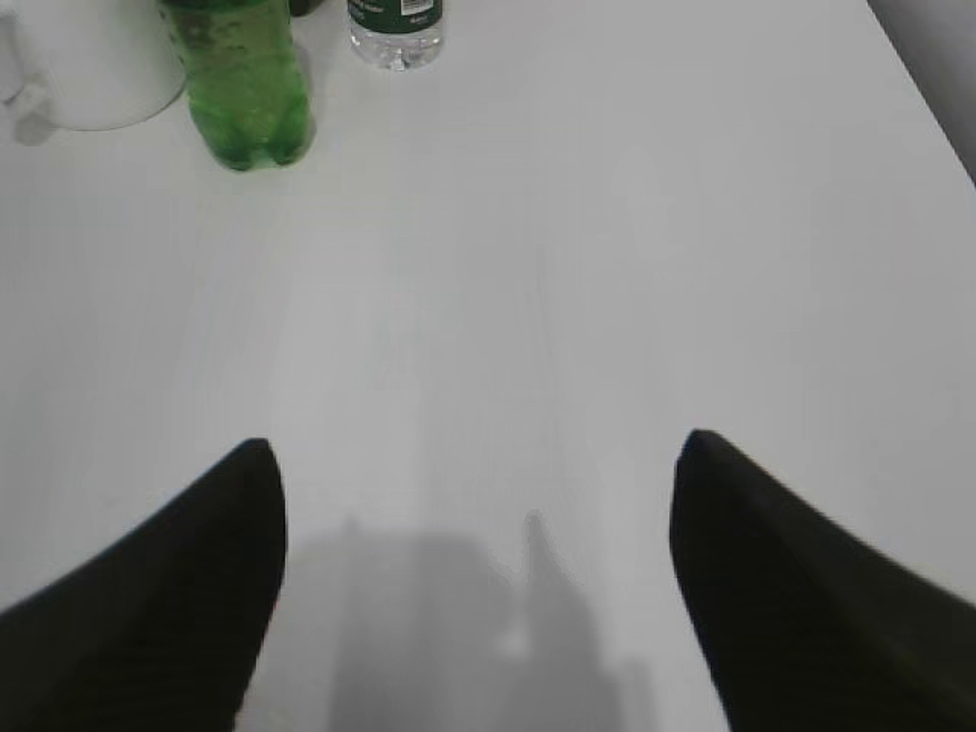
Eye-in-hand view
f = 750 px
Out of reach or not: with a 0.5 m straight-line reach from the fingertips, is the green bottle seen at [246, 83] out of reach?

no

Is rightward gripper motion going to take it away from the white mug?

yes

